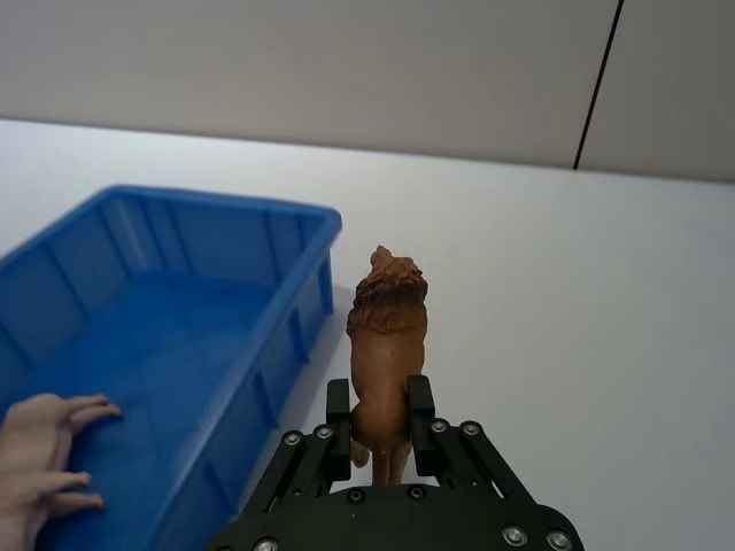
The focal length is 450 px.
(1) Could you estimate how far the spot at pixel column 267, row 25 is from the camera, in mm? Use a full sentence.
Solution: The spot at pixel column 267, row 25 sits 457 millimeters from the camera.
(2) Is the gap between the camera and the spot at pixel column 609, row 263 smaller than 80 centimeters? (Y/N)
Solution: Y.
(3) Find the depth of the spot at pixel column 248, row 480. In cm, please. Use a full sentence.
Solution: From the viewpoint of this photo, the spot at pixel column 248, row 480 is 22.5 centimeters away.
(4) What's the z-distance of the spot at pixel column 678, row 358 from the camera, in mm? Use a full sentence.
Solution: The spot at pixel column 678, row 358 appears at a camera distance of 280 millimeters.
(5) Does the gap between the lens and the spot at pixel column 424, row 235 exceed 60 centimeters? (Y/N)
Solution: N.
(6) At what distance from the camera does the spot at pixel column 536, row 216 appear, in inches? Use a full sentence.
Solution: The camera is separated from the spot at pixel column 536, row 216 by 15.8 inches.
